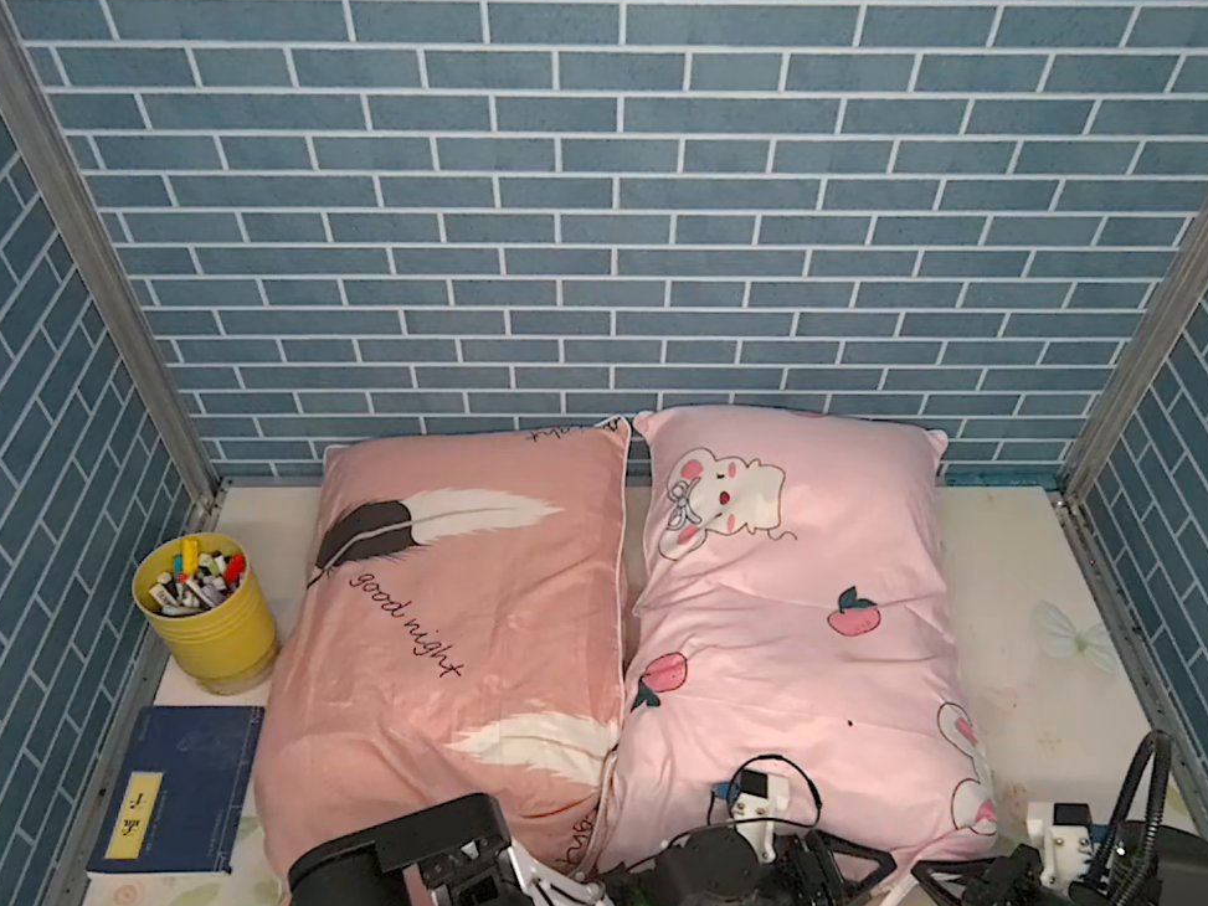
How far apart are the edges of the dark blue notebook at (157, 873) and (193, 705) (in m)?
0.179
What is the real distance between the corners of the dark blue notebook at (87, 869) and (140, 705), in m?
0.177
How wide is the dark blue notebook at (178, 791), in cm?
13.4
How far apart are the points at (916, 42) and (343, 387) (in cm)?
73.9
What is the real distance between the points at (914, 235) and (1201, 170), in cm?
28.6
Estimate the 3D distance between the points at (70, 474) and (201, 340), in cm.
23.2
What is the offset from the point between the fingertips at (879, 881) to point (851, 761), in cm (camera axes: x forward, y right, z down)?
5.1, -1.1, -9.3
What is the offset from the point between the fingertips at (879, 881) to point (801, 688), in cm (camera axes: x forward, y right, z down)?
9.2, -4.8, -15.5
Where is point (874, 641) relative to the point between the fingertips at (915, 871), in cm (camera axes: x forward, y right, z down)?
16.1, 1.3, -18.2
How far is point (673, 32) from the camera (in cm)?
83.7
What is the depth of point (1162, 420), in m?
1.090
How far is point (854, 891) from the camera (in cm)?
72.6
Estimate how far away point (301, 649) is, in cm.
97.8
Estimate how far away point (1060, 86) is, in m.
0.878
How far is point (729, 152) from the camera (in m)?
0.922
